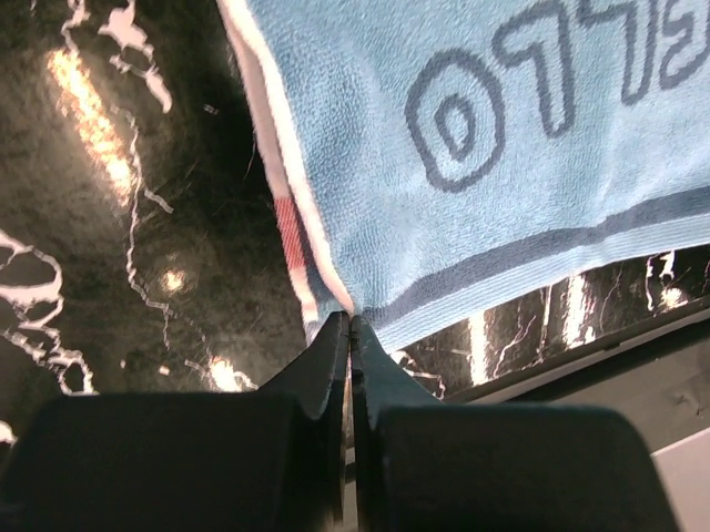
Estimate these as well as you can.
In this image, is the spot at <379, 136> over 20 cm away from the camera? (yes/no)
No.
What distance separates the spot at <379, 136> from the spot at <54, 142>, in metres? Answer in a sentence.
The 3D distance between the spot at <379, 136> and the spot at <54, 142> comes to 0.096 m.
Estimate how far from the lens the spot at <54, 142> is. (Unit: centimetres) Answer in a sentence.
The spot at <54, 142> is at a depth of 12.1 cm.
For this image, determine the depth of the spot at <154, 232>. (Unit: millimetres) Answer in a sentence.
From the viewpoint of this photo, the spot at <154, 232> is 143 mm away.
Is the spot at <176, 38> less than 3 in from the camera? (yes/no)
No.
